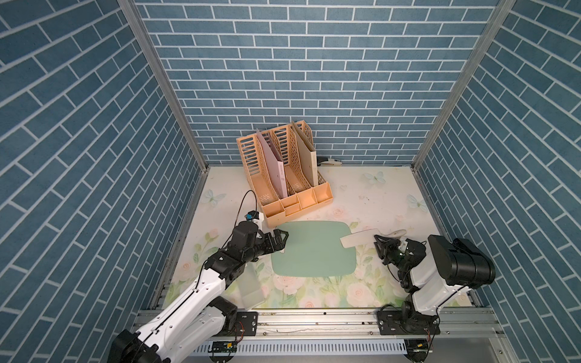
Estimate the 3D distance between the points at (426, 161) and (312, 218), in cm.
70.0
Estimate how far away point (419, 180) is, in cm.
124.0
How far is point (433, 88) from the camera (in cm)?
94.1
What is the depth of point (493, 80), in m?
0.774
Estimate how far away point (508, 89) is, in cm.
72.0
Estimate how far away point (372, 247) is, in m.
0.935
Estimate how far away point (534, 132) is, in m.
0.641
